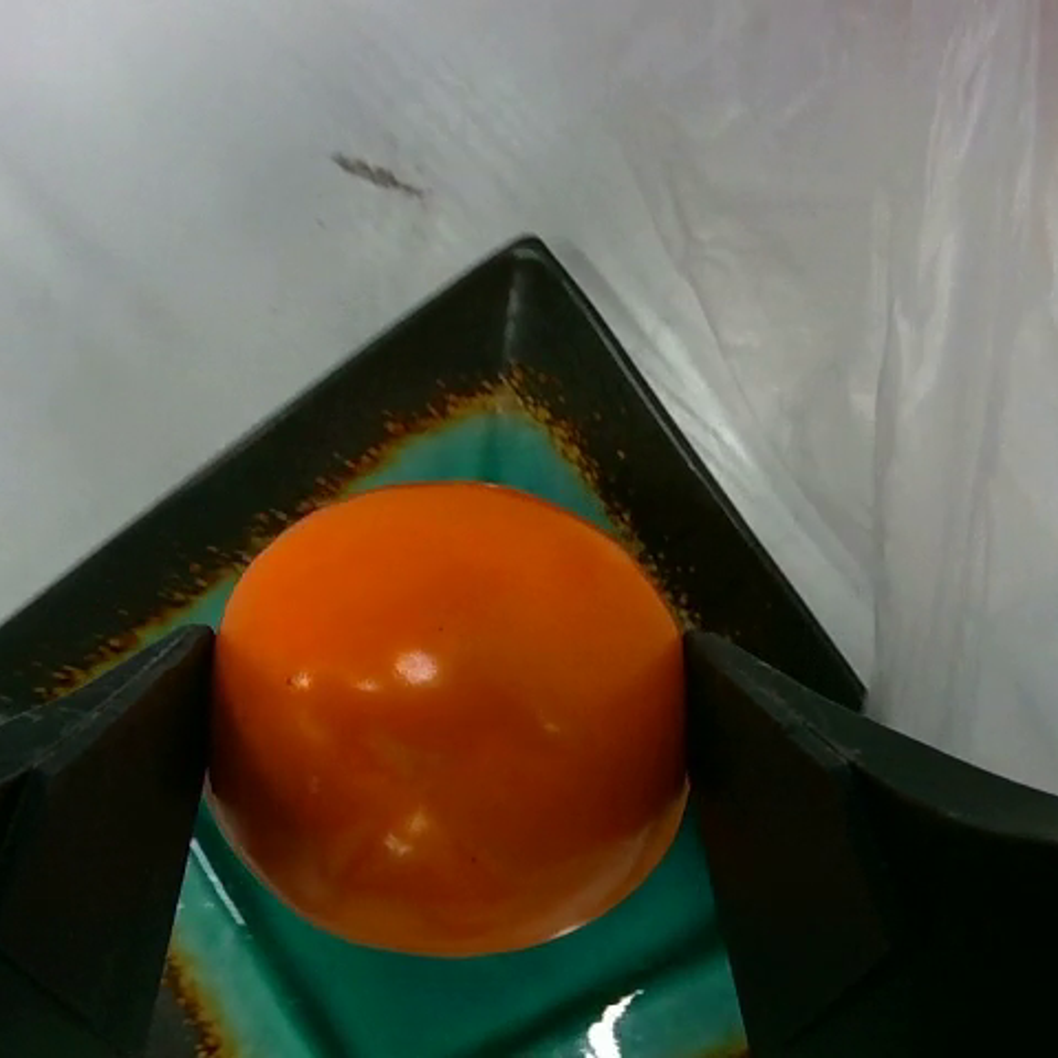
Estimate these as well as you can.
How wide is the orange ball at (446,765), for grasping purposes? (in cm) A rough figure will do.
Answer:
Maybe 7 centimetres.
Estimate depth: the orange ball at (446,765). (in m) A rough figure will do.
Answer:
About 0.11 metres from the camera.
